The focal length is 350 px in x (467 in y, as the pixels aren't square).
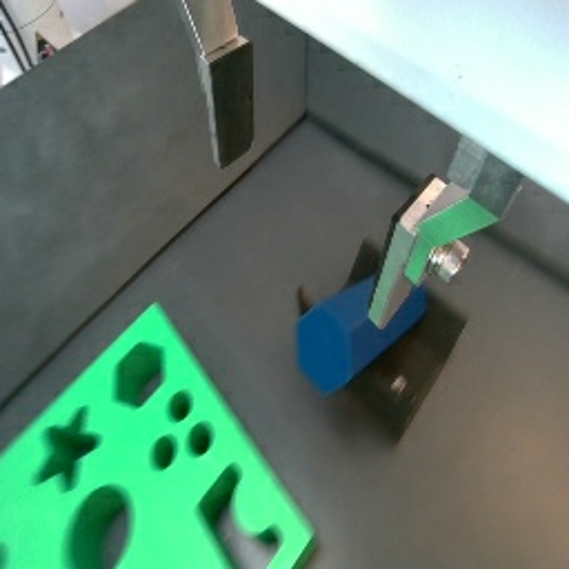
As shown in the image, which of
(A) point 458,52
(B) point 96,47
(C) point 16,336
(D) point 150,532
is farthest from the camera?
(B) point 96,47

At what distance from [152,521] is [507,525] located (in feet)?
0.93

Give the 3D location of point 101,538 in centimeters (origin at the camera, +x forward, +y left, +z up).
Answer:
(30.9, 15.8, -17.0)

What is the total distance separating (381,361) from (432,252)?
0.26 m

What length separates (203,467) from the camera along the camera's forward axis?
282 mm

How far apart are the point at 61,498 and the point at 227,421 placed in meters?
0.14

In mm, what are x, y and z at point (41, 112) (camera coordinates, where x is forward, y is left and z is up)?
(396, 272, 151)

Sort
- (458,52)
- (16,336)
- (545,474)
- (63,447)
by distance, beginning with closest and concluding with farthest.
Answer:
1. (458,52)
2. (545,474)
3. (63,447)
4. (16,336)

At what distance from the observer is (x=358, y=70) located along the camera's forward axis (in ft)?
1.60

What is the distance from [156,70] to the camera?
447 millimetres

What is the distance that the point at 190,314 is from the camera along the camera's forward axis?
41.3cm

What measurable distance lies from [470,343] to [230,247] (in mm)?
287

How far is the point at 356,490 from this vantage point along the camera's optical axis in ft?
1.00

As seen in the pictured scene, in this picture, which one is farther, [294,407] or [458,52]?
[294,407]

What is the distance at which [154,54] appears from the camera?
44.6 cm

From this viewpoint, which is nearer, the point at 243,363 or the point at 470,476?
the point at 470,476

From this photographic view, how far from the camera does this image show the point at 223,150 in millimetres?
165

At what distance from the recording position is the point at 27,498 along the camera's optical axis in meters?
0.29

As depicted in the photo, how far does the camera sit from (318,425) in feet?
1.10

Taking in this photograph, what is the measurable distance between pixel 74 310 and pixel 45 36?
331mm

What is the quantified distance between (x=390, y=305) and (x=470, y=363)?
26.7 cm

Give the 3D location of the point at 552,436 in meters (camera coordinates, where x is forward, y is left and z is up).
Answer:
(0.304, -0.242, -0.099)

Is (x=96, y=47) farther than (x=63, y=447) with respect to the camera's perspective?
Yes
